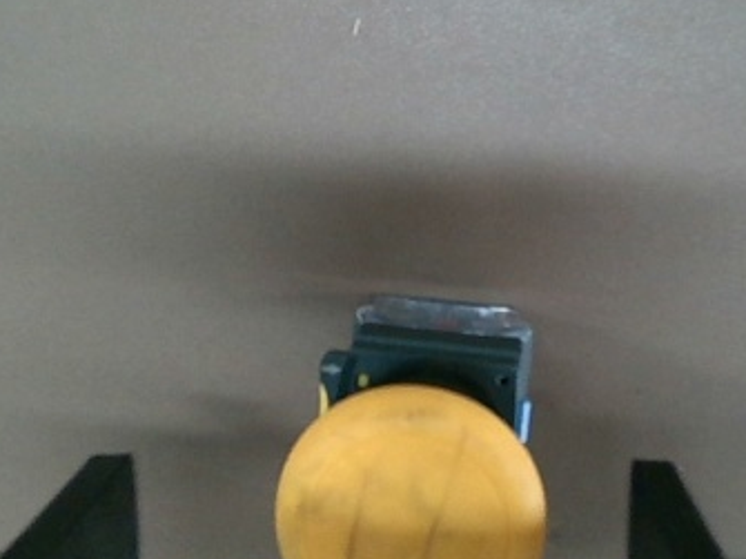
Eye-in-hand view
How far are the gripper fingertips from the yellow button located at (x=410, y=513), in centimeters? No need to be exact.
4
